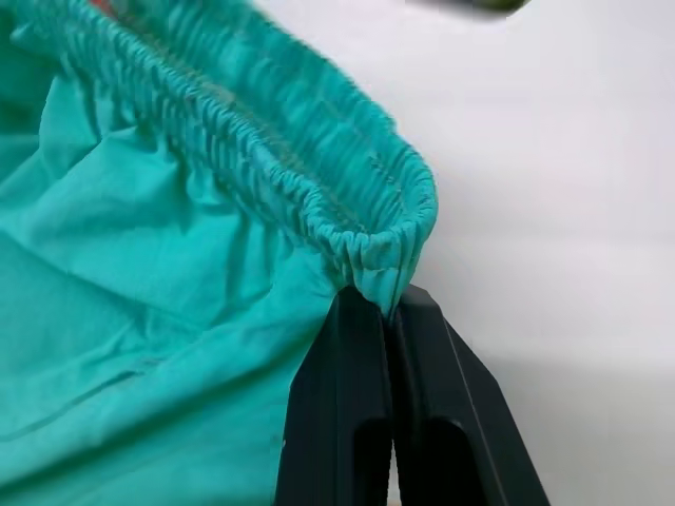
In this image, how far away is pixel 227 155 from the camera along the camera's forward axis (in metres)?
0.117

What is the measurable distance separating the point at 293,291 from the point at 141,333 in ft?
0.161

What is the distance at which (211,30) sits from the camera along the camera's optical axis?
0.126 m

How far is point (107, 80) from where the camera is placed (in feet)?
0.451

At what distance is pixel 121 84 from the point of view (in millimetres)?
133

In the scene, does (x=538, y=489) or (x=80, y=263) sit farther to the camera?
(x=80, y=263)

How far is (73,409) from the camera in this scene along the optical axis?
0.360 feet

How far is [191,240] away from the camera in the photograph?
12.3 centimetres

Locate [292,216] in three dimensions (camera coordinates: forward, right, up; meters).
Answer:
(0.104, -0.010, 0.009)

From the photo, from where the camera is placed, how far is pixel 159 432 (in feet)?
0.345

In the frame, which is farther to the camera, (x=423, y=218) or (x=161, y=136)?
(x=161, y=136)

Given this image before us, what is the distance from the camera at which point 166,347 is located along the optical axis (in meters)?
0.115

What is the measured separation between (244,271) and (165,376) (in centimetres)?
3.4

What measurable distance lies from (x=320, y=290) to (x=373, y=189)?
1.07 inches

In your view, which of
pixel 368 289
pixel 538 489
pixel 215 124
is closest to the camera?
pixel 538 489

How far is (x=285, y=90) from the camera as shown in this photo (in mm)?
118

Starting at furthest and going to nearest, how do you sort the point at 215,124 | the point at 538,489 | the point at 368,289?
the point at 215,124 > the point at 368,289 > the point at 538,489

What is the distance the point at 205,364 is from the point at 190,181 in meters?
0.058

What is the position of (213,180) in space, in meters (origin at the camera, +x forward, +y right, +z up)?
(0.126, -0.037, 0.022)

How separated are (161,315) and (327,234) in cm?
6.0

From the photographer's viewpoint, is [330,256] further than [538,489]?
Yes

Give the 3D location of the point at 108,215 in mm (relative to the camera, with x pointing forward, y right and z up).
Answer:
(128, -70, 12)
